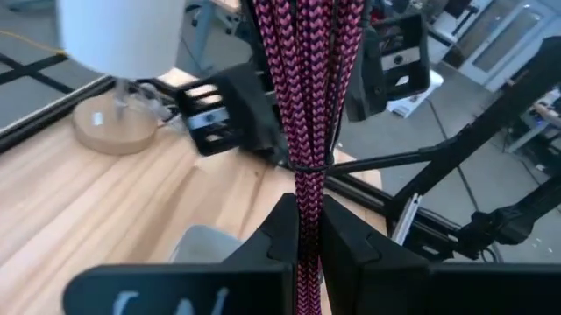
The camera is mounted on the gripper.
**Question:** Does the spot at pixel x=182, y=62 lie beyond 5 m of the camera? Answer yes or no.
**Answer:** no

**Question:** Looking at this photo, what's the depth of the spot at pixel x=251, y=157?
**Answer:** ~0.671 m

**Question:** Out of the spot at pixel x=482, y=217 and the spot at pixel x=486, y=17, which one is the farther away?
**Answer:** the spot at pixel x=486, y=17

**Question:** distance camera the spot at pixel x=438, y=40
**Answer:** ~3.402 m

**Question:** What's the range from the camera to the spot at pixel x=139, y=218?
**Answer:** ~0.456 m

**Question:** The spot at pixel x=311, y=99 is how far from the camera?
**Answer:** ~0.081 m

